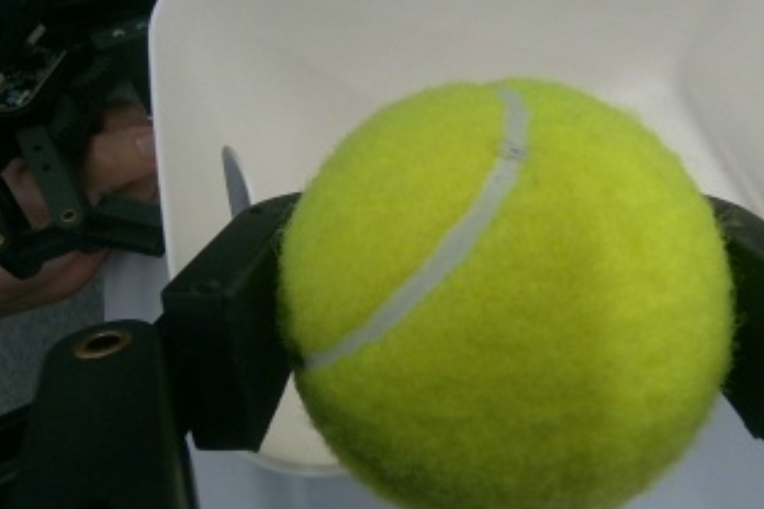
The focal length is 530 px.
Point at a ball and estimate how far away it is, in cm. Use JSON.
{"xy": [504, 303], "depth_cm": 6.2}
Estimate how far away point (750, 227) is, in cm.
8.8
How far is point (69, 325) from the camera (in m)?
1.033
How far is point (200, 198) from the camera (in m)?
0.157
